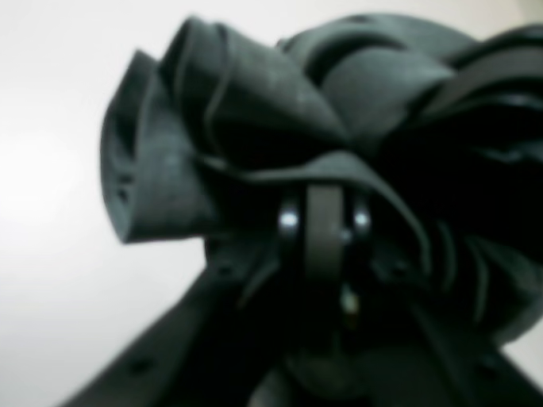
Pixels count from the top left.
<question>Camera-to-pixel [477, 391] range?</question>
<answer>2.1 inches.</answer>
<question>Camera-to-pixel [260, 24] range?</question>
<answer>13.1 inches.</answer>
<question>Camera-to-pixel [28, 263] range?</question>
<answer>7.9 inches.</answer>
